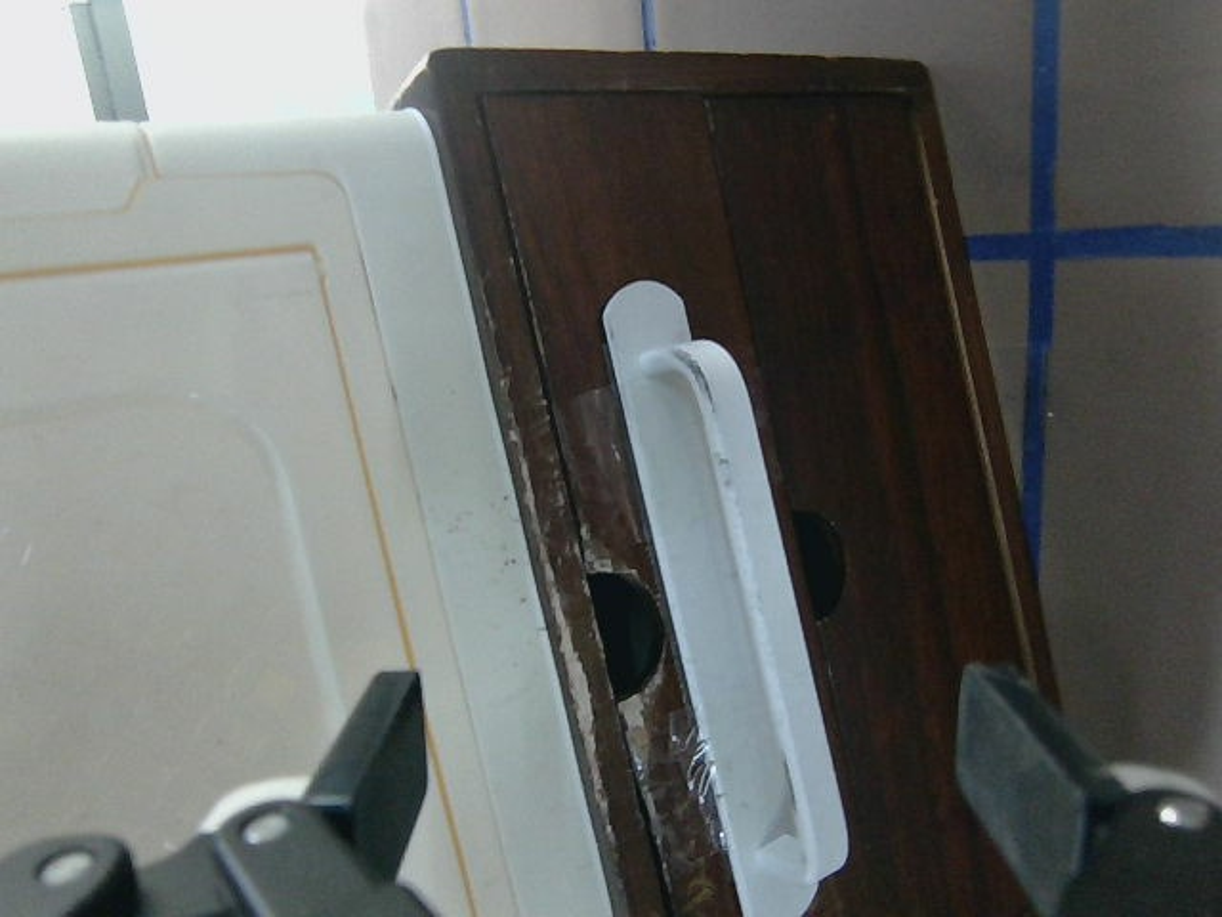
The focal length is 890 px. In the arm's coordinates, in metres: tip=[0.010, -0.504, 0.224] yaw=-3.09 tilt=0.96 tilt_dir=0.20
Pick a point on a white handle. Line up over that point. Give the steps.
White handle: at (690, 419)
Going straight down, the gripper lands: right of the image
Offset right in the image ≈ -0.086 m
Offset up in the image ≈ 0.014 m
Image right, in the arm's axes = (cos(yaw), sin(yaw)) = (cos(-3.09), sin(-3.09)) = (-0.999, -0.052)
Image up, in the arm's axes = (-sin(yaw), cos(yaw)) = (0.052, -0.999)
Move = offset right × image right + offset up × image up = -0.086 × (-0.999, -0.052) + 0.014 × (0.052, -0.999) = (0.087, -0.010) m
Target = tip + move = (0.010, -0.504) + (0.087, -0.010) = (0.097, -0.514) m
Length of the move = √(0.087² + (-0.010)²) = 0.088 m
Lined up before the move (within 0.02 m)? 0.088 ≥ 0.02, so no
